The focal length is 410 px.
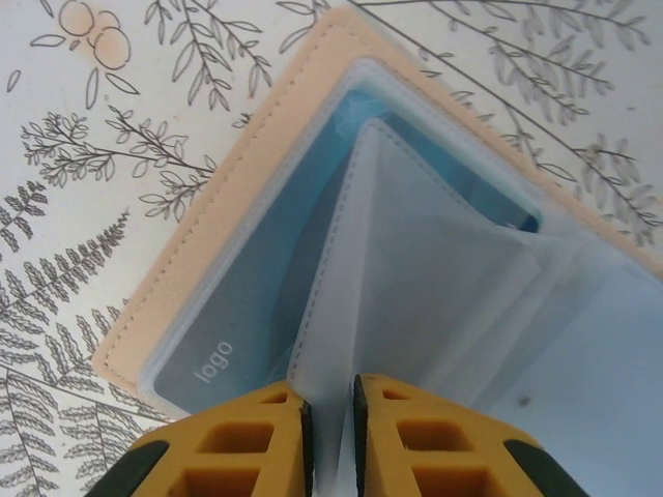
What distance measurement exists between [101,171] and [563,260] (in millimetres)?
117

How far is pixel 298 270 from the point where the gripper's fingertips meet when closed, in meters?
0.030

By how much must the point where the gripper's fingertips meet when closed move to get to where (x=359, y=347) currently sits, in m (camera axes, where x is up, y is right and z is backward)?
(0.011, 0.006, -0.003)

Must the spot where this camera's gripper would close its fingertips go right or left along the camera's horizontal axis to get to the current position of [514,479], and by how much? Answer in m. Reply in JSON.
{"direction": "right", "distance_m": 0.024}

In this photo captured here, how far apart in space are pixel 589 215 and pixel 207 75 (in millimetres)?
101

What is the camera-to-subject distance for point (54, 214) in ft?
0.338

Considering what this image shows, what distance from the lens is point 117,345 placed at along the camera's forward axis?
0.350 feet

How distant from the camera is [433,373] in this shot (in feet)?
0.330

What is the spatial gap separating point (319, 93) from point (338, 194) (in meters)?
0.026

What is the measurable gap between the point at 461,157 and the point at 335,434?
69mm

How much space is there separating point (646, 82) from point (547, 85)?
24 millimetres

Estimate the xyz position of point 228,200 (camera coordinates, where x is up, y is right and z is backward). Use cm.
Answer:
(1.2, -2.6, -10.2)

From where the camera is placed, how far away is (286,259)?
9.6 centimetres

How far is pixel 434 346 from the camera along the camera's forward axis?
0.327 feet

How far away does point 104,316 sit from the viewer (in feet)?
0.348

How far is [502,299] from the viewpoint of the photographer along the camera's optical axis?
0.100 m

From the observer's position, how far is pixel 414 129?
9.3cm

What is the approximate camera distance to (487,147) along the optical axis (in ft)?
0.326

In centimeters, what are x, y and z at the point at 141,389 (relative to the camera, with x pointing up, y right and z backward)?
(-3.8, -5.1, -10.7)

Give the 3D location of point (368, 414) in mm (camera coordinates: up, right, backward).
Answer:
(-30, 6, -72)

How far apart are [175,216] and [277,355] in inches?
1.69
